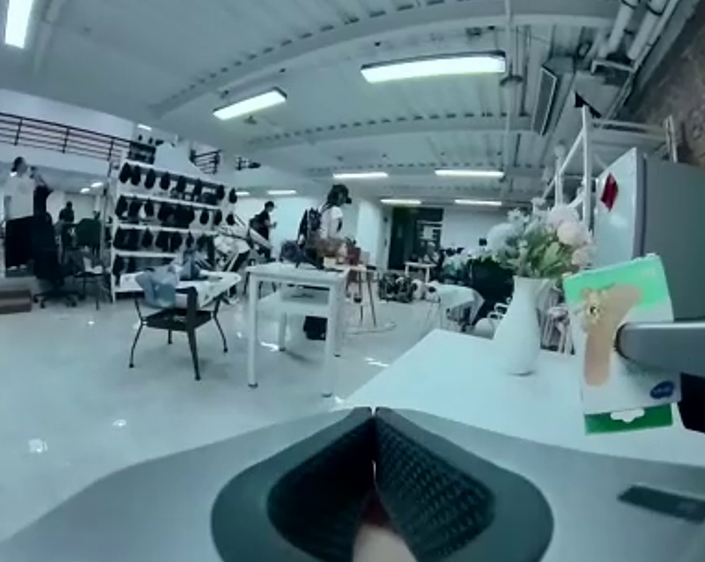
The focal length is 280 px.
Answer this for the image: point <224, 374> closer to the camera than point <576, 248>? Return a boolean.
False

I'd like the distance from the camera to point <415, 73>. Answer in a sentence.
Point <415, 73> sits about 195 cm away.

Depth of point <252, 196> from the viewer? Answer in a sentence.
I'd estimate 491 cm.

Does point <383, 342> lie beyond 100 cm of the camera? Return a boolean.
True

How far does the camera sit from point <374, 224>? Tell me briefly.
About 492 cm.

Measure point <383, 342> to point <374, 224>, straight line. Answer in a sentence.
That's roughly 265 cm.

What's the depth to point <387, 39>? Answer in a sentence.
The depth is 200 cm.

